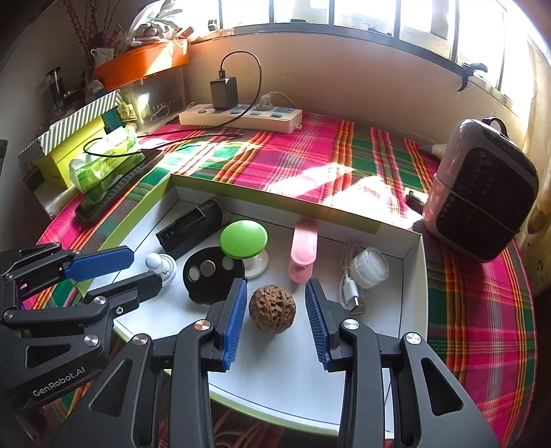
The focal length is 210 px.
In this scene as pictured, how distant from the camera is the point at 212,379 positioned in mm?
107

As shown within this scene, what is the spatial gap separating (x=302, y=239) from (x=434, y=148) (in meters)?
0.357

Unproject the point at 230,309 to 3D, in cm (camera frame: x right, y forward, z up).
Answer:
(-1.9, 8.8, -3.5)

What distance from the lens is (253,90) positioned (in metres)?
0.439

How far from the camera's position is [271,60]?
373mm

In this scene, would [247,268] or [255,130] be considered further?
[255,130]

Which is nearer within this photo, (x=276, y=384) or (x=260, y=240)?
(x=276, y=384)

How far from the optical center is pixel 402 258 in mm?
161

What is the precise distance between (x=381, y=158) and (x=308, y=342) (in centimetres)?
28.7

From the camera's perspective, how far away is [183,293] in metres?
0.147

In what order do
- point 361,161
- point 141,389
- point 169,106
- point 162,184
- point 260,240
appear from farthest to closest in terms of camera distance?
point 169,106, point 361,161, point 162,184, point 260,240, point 141,389

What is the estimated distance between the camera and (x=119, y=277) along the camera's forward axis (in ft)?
0.495

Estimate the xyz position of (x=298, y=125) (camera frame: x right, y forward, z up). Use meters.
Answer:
(0.044, 0.350, 0.192)

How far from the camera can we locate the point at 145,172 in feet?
0.841

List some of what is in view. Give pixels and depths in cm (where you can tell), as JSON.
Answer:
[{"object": "plaid-covered worktop", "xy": [481, 309]}, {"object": "pink clip", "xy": [303, 253], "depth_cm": 14.3}, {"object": "brown wrinkled walnut", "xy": [272, 309], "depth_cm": 11.5}, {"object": "shallow white cardboard box", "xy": [414, 276], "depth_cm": 13.2}]

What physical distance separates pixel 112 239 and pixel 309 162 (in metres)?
0.240

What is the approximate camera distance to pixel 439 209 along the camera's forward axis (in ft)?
0.510

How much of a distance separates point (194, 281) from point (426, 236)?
0.736ft
